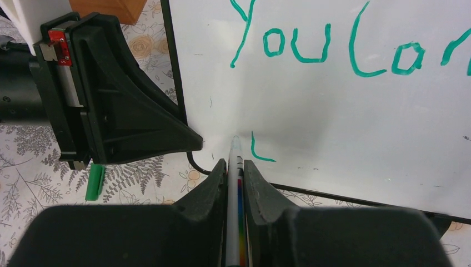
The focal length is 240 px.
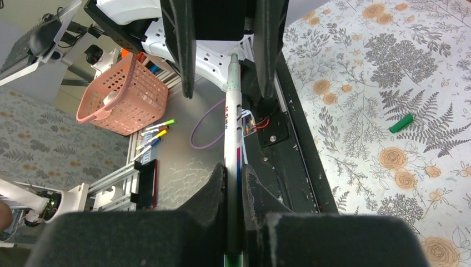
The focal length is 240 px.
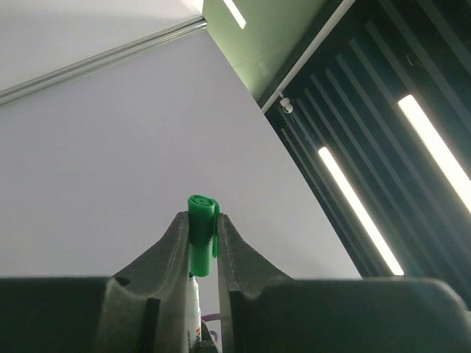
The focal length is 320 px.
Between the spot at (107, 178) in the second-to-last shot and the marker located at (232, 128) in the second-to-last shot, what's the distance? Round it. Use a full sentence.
The straight-line distance between the spot at (107, 178) in the second-to-last shot and the marker located at (232, 128) in the second-to-last shot is 82 centimetres.

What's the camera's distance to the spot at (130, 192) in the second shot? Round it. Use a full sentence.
The z-distance from the camera to the spot at (130, 192) in the second shot is 72 centimetres.

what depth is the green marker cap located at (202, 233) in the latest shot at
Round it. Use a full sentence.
From the lens, the green marker cap located at (202, 233) in the latest shot is about 14 centimetres away.

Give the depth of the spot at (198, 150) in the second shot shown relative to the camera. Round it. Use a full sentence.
From where the picture was taken, the spot at (198, 150) in the second shot shown is about 67 centimetres away.

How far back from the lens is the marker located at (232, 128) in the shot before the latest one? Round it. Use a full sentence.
From the lens, the marker located at (232, 128) in the shot before the latest one is about 14 centimetres away.

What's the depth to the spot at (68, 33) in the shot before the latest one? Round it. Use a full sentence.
Measured from the camera, the spot at (68, 33) in the shot before the latest one is 67 centimetres away.

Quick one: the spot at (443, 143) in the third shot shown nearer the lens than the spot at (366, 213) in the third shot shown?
Yes

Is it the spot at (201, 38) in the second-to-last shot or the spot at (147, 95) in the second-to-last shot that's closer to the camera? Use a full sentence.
Comparing the spot at (201, 38) in the second-to-last shot and the spot at (147, 95) in the second-to-last shot, the smaller distance from the camera belongs to the spot at (201, 38) in the second-to-last shot.

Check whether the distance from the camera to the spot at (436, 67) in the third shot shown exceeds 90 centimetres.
Yes

